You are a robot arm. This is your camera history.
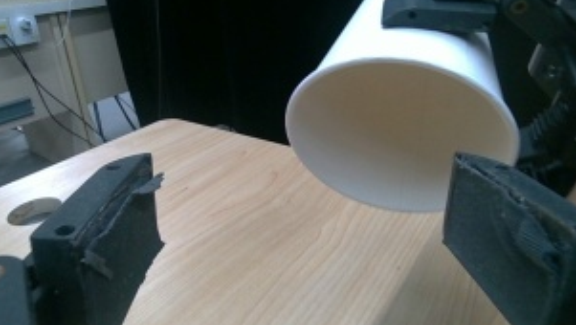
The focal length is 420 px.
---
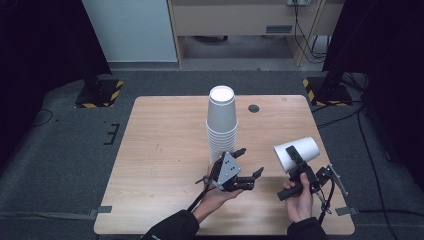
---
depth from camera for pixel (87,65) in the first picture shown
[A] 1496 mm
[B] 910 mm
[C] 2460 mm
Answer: [A] 1496 mm
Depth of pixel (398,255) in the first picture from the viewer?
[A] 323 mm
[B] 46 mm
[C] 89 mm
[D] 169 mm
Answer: [A] 323 mm
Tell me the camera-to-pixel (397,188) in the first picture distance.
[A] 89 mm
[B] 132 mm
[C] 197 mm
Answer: [C] 197 mm
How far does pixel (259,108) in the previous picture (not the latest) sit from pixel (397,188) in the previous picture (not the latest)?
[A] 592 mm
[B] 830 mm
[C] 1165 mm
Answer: [C] 1165 mm
